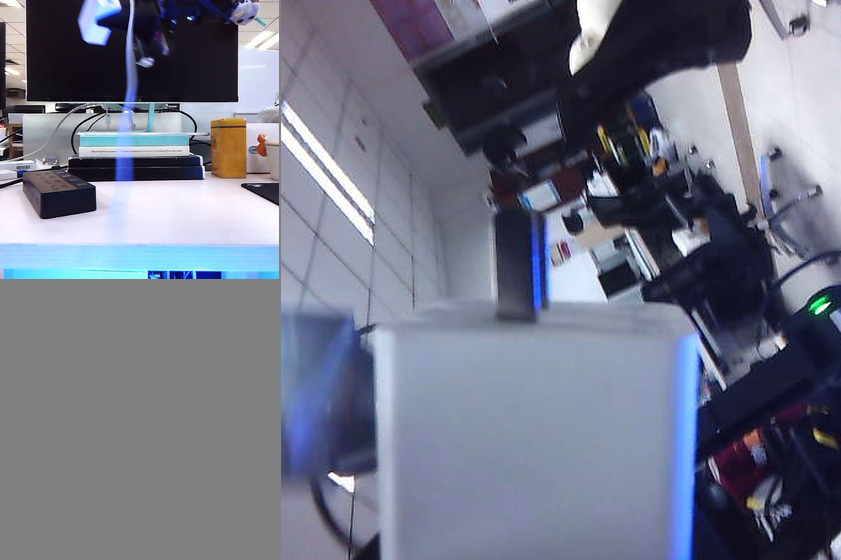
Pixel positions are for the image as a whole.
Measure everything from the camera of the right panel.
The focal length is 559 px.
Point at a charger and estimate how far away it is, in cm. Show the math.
Pixel: (525, 446)
Endpoints: (377, 446), (696, 446)
Apparent size = 696 - 377 = 319 px
Physical size ≈ 4.6 cm
Depth = focal length × physical size / apparent size = 559 × 4.6 / 319 = 8.1 cm
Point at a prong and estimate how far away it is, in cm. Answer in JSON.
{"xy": [521, 264], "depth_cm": 8.4}
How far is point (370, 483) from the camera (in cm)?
318.9
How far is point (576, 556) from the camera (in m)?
0.082
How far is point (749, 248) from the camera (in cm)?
279.1
